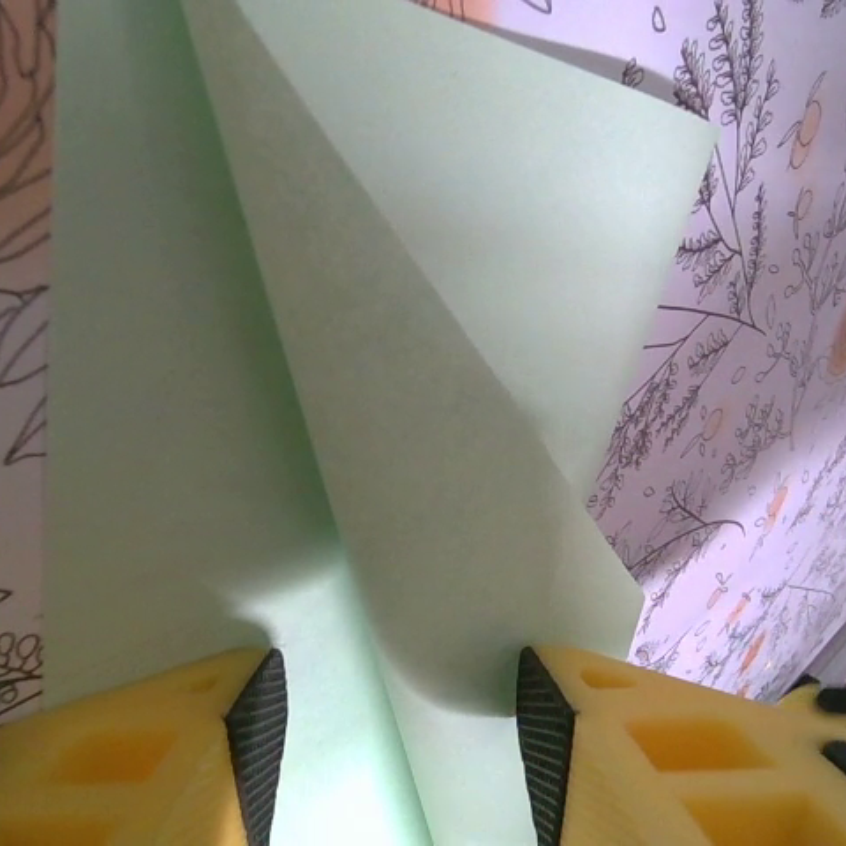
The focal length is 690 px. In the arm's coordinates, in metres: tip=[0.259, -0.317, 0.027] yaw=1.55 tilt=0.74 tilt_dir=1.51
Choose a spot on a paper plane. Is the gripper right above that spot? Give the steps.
Paper plane: at (400, 318)
Where the gripper would land: (371, 650)
Gap right in the image ≈ 0.006 m
Gap up in the image ≈ 0.048 m
Image right, in the arm's axes = (cos(yaw), sin(yaw)) = (cos(1.55), sin(1.55)) = (0.021, 1.000)
Image up, in the arm's axes = (-sin(yaw), cos(yaw)) = (-1.000, 0.021)
Move = gap right × image right + gap up × image up = 0.006 × (0.021, 1.000) + 0.048 × (-1.000, 0.021) = (-0.048, 0.007) m
Target = tip + move = (0.259, -0.317) + (-0.048, 0.007) = (0.211, -0.310) m
Length of the move = √((-0.048)² + 0.007²) = 0.049 m
Lined up (within 0.02 m)? 0.049 ≥ 0.02, so no
